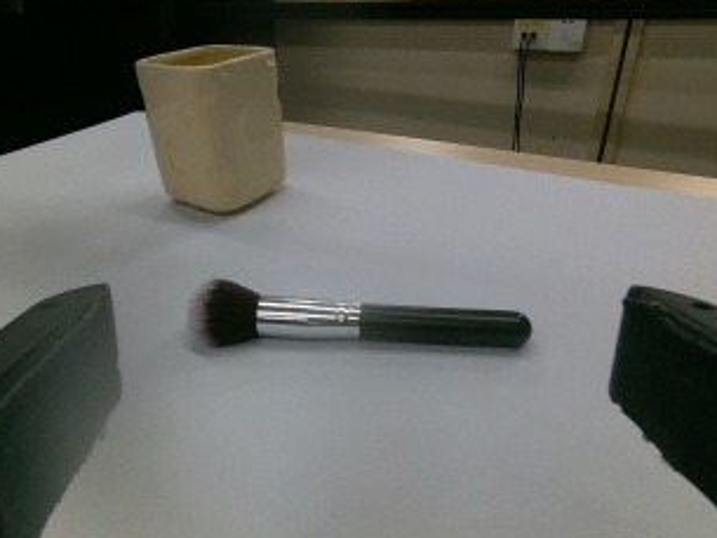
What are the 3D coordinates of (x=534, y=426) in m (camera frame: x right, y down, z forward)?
(0.069, 0.062, 0.208)

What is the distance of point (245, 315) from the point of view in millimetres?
246

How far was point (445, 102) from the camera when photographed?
1.546 m

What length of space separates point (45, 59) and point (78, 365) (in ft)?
2.915

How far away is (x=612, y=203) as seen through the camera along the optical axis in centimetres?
37.8

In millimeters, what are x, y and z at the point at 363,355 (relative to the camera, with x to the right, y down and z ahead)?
(2, 42, 245)

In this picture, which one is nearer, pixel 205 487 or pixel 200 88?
pixel 205 487

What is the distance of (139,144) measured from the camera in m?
0.546

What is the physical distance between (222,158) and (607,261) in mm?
257

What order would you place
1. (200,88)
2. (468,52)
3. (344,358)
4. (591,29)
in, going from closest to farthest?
(344,358) < (200,88) < (591,29) < (468,52)

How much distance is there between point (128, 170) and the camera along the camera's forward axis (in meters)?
0.479

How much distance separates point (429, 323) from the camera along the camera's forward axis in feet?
0.802

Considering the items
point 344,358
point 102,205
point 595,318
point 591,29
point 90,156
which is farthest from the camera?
point 591,29

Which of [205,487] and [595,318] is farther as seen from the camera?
[595,318]

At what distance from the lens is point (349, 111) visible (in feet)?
5.631

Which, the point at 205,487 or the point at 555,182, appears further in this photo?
the point at 555,182

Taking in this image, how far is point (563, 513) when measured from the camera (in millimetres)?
177

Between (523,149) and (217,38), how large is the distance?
0.906 meters

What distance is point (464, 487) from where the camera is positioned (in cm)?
18.5

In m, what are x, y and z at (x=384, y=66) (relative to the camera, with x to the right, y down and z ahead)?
(0.077, -0.624, 1.584)

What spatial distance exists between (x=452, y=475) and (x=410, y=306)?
0.287 ft

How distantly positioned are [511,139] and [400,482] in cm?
145.7

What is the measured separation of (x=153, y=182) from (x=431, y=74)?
125.4 cm
